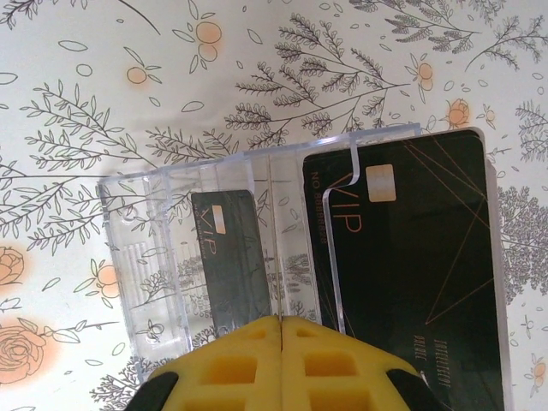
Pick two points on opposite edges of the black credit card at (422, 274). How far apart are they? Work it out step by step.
True size ≈ 4.6 cm
Edges: (339, 281), (492, 269)
Size in the image = sqrt((492 - 339)^2 + (281 - 269)^2) = 153 px
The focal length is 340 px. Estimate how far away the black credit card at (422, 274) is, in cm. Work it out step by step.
Depth = focal length * true size / size in the image = 340 * 4.6 / 153 = 10.2 cm
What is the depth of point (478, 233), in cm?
8.8
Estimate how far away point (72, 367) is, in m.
0.158
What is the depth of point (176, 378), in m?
0.062
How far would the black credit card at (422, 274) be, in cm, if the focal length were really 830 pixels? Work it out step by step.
Depth = focal length * true size / size in the image = 830 * 4.6 / 153 = 25.0 cm
